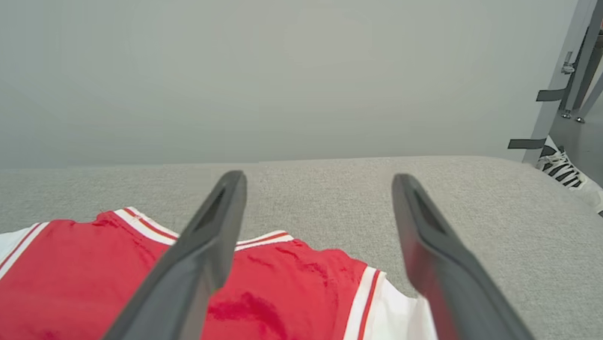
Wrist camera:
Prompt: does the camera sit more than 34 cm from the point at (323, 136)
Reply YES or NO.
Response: YES.

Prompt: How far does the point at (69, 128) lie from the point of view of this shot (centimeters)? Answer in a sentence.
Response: In camera coordinates, the point at (69, 128) has a depth of 60.6 cm.

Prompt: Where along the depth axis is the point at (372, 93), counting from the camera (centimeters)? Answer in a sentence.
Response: The camera is separated from the point at (372, 93) by 55.6 cm.

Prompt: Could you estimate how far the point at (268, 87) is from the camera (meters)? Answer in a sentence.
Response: The z-distance from the camera to the point at (268, 87) is 0.556 m.

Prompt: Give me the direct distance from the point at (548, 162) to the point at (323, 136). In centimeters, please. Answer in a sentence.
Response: In the real scene, the point at (548, 162) and the point at (323, 136) are separated by 48.9 cm, point to point.

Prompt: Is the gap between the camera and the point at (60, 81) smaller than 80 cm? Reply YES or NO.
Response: YES.

